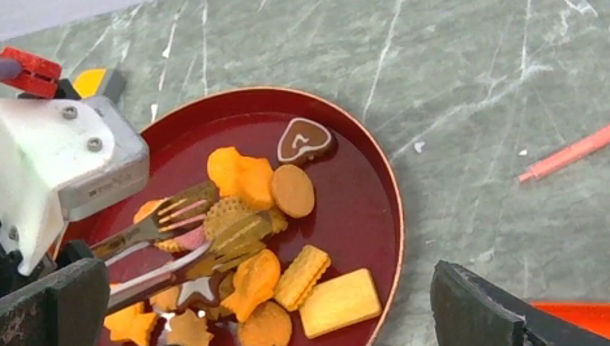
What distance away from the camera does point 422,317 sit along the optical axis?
0.377 m

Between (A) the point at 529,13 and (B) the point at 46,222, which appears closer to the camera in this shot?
(B) the point at 46,222

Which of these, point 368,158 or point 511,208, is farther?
point 368,158

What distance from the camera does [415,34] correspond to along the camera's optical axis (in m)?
0.506

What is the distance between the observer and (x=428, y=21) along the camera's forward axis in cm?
50.8

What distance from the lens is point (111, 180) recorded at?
228 mm

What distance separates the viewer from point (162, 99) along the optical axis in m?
0.574

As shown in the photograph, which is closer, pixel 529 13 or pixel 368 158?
pixel 368 158

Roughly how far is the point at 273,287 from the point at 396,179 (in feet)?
0.387

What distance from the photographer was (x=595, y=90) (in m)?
0.421

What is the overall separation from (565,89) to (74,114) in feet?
1.159

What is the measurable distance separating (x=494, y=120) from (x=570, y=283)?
137 mm

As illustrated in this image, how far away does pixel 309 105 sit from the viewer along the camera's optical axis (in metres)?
0.476

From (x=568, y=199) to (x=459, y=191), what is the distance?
0.239 ft

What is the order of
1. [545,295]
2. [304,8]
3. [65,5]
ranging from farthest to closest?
[65,5]
[304,8]
[545,295]

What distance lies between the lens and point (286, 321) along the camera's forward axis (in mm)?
397

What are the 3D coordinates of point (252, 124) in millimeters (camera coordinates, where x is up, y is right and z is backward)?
(43, -48, -508)

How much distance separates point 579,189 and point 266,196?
219 millimetres

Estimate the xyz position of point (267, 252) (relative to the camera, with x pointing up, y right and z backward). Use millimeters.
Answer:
(-59, -28, -419)

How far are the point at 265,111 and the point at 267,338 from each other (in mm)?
206

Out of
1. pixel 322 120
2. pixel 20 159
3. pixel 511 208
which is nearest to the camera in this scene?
pixel 20 159

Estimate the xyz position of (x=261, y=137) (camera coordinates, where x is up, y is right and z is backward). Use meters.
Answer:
(0.030, -0.039, -0.497)

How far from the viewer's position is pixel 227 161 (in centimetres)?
47.2
